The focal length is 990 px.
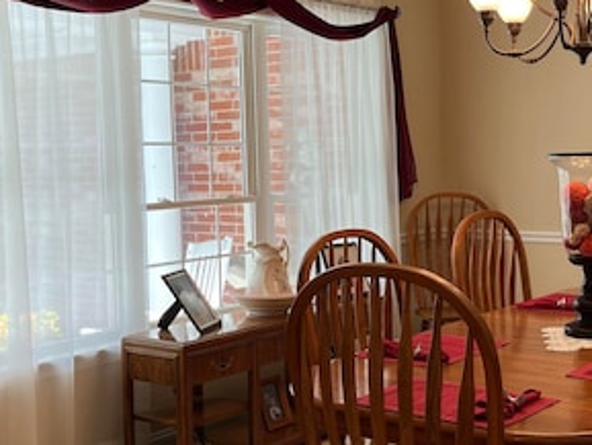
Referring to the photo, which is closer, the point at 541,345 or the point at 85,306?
the point at 541,345

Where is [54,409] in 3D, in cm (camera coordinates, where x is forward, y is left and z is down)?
(377, 91, 71)

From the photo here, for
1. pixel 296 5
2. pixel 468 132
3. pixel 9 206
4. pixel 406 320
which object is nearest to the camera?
pixel 406 320

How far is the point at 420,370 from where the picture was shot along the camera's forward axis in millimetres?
2594

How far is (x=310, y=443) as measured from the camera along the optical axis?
2257 mm

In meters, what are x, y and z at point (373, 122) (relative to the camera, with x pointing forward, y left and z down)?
(5.27, -0.42, -0.54)

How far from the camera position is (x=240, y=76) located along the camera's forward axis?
4637 mm

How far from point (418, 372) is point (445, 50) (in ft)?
11.9

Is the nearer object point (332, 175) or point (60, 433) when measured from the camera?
point (60, 433)

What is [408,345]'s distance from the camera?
203 centimetres

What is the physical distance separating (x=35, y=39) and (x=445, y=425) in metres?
2.27

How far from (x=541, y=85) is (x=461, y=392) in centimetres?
379

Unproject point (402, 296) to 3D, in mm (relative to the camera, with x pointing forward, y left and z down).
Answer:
(2147, -234, 161)

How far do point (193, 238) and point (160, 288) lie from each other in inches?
10.9

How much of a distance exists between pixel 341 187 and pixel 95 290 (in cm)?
160

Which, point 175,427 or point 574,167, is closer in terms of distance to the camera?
point 574,167

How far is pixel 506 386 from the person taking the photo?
2.46 metres

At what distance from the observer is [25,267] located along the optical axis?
359 centimetres

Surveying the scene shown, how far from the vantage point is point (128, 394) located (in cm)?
395

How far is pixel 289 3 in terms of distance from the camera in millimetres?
4664

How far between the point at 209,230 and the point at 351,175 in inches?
37.6

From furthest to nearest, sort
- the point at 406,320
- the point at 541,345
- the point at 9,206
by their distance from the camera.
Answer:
the point at 9,206 → the point at 541,345 → the point at 406,320

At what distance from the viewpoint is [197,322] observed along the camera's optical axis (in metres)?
3.96
